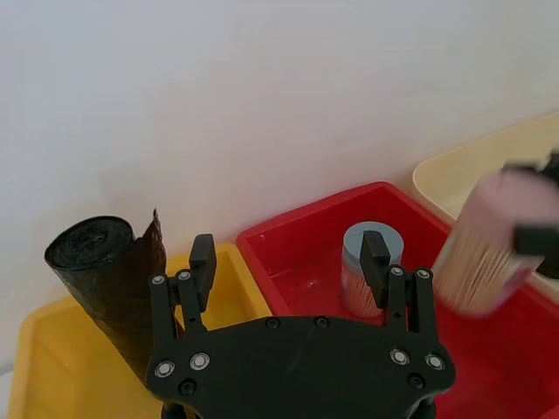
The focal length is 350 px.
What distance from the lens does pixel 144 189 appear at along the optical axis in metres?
0.279

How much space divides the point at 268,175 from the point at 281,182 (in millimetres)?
18

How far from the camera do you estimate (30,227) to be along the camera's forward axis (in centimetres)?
25.6

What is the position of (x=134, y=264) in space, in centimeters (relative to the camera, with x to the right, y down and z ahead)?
(-8.0, 3.0, 19.0)

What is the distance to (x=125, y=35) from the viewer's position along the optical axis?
217 millimetres

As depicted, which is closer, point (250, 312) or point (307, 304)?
point (250, 312)

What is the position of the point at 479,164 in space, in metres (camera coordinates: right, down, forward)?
(0.260, -0.060, 0.443)

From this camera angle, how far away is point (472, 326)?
0.307 meters

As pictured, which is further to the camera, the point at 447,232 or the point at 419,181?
the point at 419,181

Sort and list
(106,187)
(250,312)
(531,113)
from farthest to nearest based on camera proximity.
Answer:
(531,113)
(250,312)
(106,187)

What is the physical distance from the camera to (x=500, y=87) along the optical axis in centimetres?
40.3

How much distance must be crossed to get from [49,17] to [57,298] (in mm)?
221

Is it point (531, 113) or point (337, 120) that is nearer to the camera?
point (337, 120)

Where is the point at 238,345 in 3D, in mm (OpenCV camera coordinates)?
(-13, 42, 107)

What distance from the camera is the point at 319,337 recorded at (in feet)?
0.356

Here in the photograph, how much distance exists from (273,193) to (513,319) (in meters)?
0.228

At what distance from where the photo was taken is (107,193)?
268 mm

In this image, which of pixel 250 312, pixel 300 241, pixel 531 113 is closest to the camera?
pixel 250 312

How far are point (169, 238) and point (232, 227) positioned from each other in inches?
2.41

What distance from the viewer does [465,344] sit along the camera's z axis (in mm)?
298

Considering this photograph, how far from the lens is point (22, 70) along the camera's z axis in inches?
8.04

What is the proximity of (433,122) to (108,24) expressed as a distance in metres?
0.332

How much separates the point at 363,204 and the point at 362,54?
156 mm
